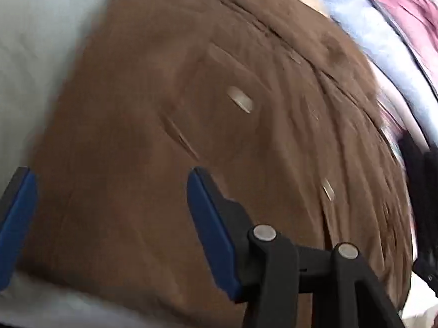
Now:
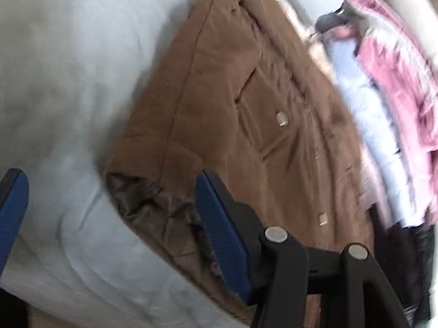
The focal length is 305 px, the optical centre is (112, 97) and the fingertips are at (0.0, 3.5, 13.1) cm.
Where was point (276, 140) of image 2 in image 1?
[239, 136]
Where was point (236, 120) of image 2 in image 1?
[159, 139]
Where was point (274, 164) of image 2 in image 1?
[235, 164]
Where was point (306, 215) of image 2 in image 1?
[293, 204]
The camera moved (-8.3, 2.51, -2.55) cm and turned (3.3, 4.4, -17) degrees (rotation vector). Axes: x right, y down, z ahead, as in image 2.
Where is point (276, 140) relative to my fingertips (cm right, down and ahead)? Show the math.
Same point in image 1: (239, 136)
Lens distortion: too large to triangulate
Estimated depth ≈ 24.4 cm
Right of the camera ≈ 14.8 cm
Down from the camera ≈ 3.9 cm
Offset = (right, down, depth) − fingertips = (14.8, 3.9, 24.4) − (0.0, 3.5, 13.1) = (14.8, 0.4, 11.3) cm
Is that point where the fingertips would close? no
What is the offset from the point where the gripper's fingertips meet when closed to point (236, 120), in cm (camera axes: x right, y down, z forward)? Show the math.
Same point in image 1: (159, 139)
Lens distortion: small
Corrected for the turn = (159, 139) rotated by (-3.3, -4.4, 17) degrees = (119, 165)
Disparity in x = 119 − 236 = -117 px
Pixels from centre = 119 − 112 = 7 px
Depth = (focal length × move right − pixels from centre × move ahead) ÷ disparity = (305 × (-8.3) − 7 × (-2.55)) ÷ (-117) = (-2531.5 − (-17.85)) ÷ (-117) = -2513.65 ÷ (-117) = 21.5 cm
Right of the camera ≈ 9.4 cm
Down from the camera ≈ 1.8 cm
Offset = (right, down, depth) − fingertips = (9.4, 1.8, 21.5) − (0.0, 3.5, 13.1) = (9.4, -1.7, 8.4) cm
Is that point where the fingertips would close? no
